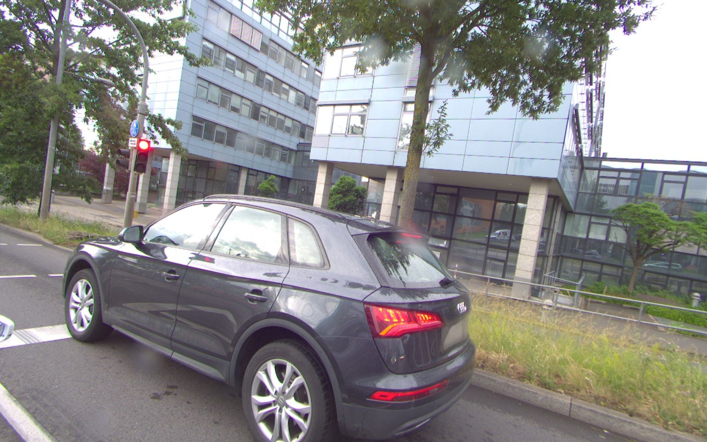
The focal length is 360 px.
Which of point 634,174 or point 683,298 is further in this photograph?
point 634,174

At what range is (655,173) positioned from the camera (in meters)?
25.5

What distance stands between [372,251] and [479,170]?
16094 mm

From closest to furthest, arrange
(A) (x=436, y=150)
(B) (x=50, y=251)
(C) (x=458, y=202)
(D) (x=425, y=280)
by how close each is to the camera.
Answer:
(D) (x=425, y=280), (A) (x=436, y=150), (B) (x=50, y=251), (C) (x=458, y=202)

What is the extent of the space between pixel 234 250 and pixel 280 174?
40.8 metres

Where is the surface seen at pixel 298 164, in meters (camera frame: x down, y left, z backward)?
(-8.09, 7.17, -45.71)

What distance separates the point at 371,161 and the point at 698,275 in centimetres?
2307

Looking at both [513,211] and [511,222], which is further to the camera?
[513,211]

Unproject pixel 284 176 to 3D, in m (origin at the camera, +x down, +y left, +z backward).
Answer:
(-6.22, 8.50, -43.68)

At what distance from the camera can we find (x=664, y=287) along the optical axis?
2499 centimetres

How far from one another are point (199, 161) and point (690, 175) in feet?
141

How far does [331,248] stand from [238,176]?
38505mm

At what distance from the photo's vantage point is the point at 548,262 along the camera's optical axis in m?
22.4

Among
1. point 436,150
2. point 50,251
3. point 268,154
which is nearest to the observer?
point 436,150

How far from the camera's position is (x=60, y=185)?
47.0 feet

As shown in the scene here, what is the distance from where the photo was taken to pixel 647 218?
17478mm

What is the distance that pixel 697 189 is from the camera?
2719cm

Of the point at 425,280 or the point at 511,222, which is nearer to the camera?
the point at 425,280

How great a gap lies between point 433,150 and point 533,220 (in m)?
12.1

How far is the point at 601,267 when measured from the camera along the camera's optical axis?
27.0 metres

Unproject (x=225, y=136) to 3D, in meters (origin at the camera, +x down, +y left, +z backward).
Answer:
(-9.03, 12.79, -35.91)

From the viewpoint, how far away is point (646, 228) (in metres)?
17.1

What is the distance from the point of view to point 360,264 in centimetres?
232
